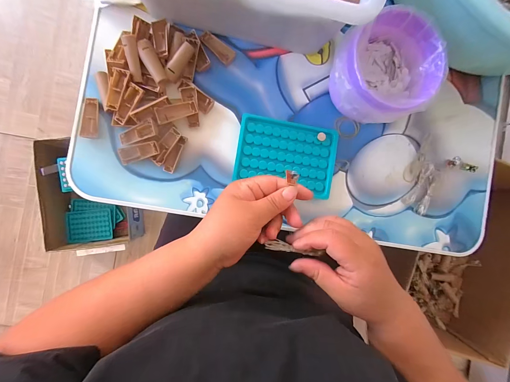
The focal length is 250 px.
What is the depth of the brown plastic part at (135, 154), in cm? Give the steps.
Endpoints: (118, 157), (157, 145)
Actual span ≈ 5.1 cm
Span in the image = sqrt((157 - 118)^2 + (157 - 145)^2) = 41 px
Distance from the camera = focal length * actual span / span in the image = 250 * 5.1 / 41 = 31.1 cm
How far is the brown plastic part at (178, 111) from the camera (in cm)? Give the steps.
Endpoints: (156, 116), (195, 106)
Actual span ≈ 5.1 cm
Span in the image = sqrt((195 - 156)^2 + (116 - 106)^2) = 40 px
Distance from the camera = focal length * actual span / span in the image = 250 * 5.1 / 40 = 31.9 cm
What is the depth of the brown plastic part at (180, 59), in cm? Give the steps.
Endpoints: (190, 43), (168, 79)
Actual span ≈ 5.2 cm
Span in the image = sqrt((190 - 168)^2 + (79 - 43)^2) = 42 px
Distance from the camera = focal length * actual span / span in the image = 250 * 5.2 / 42 = 31.0 cm
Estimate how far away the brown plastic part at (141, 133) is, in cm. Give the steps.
Endpoints: (121, 143), (157, 124)
Actual span ≈ 5.1 cm
Span in the image = sqrt((157 - 121)^2 + (143 - 124)^2) = 41 px
Distance from the camera = focal length * actual span / span in the image = 250 * 5.1 / 41 = 31.1 cm
